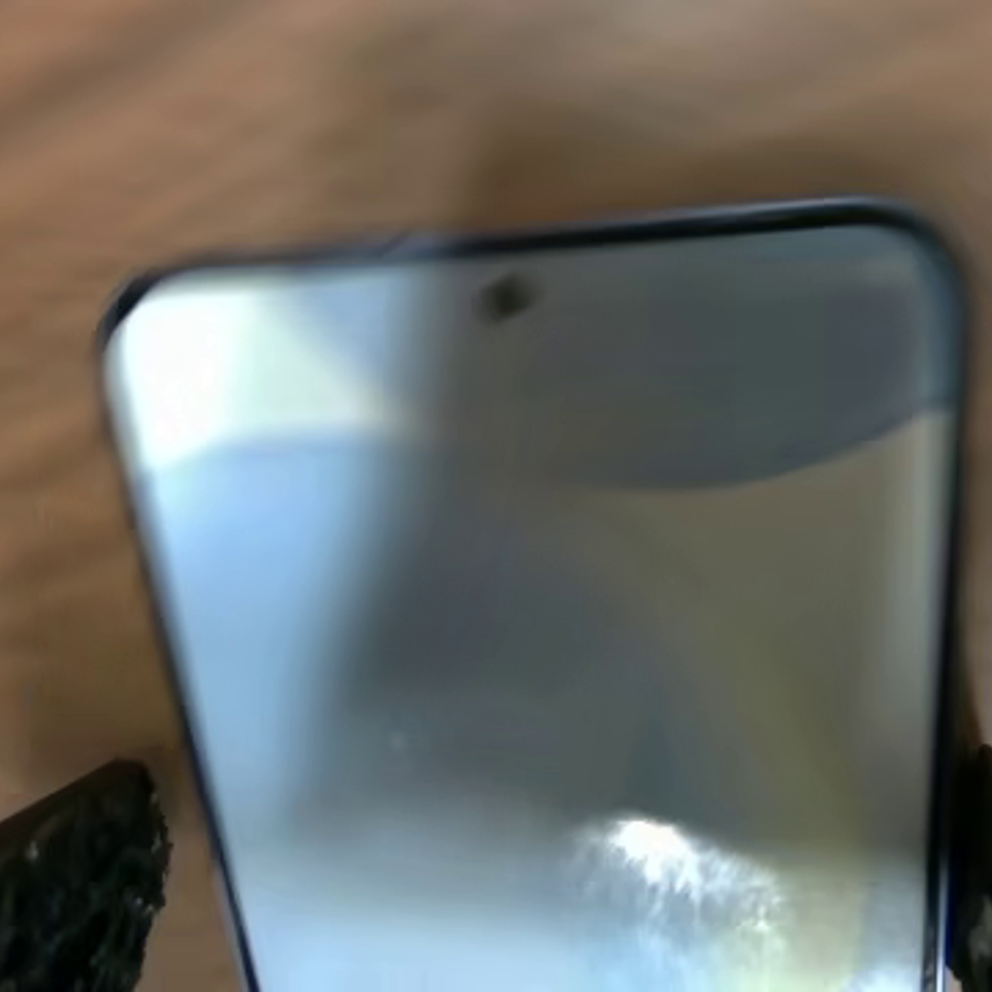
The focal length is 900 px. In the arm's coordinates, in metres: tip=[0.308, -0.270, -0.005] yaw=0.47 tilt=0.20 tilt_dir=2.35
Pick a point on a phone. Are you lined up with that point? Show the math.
Phone: at (544, 467)
Going straight down, the gripper lands at: (552, 814)
Gap right in the image ≈ -0.001 m
Gap up in the image ≈ 0.038 m
Image right, in the arm's axes = (cos(yaw), sin(yaw)) = (cos(0.47), sin(0.47)) = (0.892, 0.453)
Image up, in the arm's axes = (-sin(yaw), cos(yaw)) = (-0.453, 0.892)
Move = gap right × image right + gap up × image up = -0.001 × (0.892, 0.453) + 0.038 × (-0.453, 0.892) = (-0.018, 0.033) m
Goal = tip + move = (0.308, -0.270) + (-0.018, 0.033) = (0.290, -0.237) m
Distance to move = √((-0.018)² + 0.033²) = 0.038 m
Lined up (within 0.02 m)? 0.038 ≥ 0.02, so no
